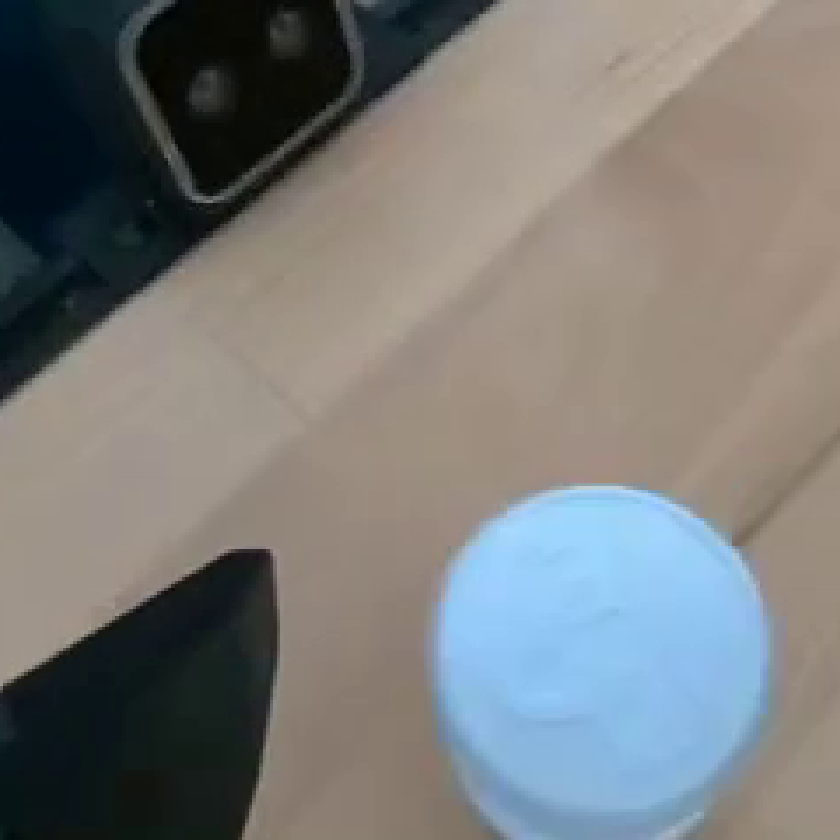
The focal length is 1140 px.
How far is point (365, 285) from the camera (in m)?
0.208
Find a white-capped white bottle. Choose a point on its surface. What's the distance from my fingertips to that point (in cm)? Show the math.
Where the fingertips would meet: at (564, 590), depth: about 10.9 cm
White-capped white bottle: at (600, 652), depth: about 10.8 cm
Forward = object depth - fingertip depth = 10.8 - 10.9 = -0.1 cm
Right of the fingertips: about 0.3 cm
Down from the fingertips: about 0.6 cm
Straight-line distance = sqrt(forward^2 + right^2 + down^2) = sqrt((-0.1)^2 + 0.3^2 + 0.6^2) = 0.7 cm
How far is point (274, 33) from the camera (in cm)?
19.6
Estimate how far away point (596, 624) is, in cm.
10.9
